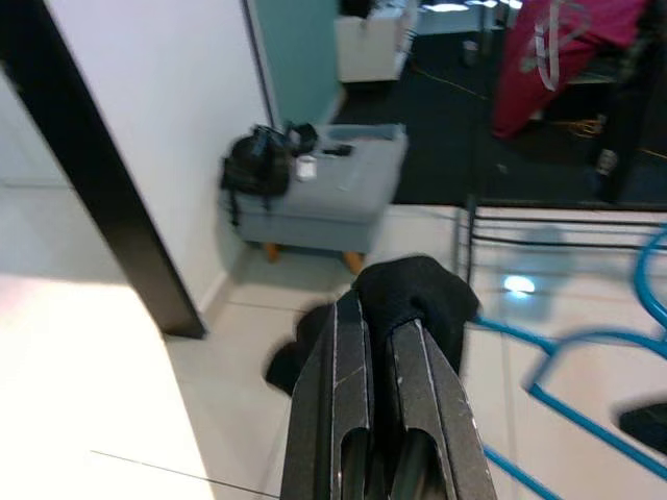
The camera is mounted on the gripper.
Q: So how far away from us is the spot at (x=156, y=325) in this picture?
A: 120.3 cm
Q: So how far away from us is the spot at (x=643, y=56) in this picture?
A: 90.7 cm
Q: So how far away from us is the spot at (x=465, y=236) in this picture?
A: 140.6 cm
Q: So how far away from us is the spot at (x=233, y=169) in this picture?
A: 115.6 cm
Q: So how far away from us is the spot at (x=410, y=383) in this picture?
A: 7.3 cm
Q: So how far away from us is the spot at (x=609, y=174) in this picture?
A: 107.2 cm
